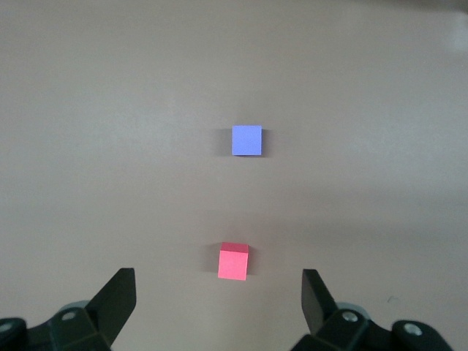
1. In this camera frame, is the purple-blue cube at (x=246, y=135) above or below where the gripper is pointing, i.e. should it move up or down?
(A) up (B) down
A
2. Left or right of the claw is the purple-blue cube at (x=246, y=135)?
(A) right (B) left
A
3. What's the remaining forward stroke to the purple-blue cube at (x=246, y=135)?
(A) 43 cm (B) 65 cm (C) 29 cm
A
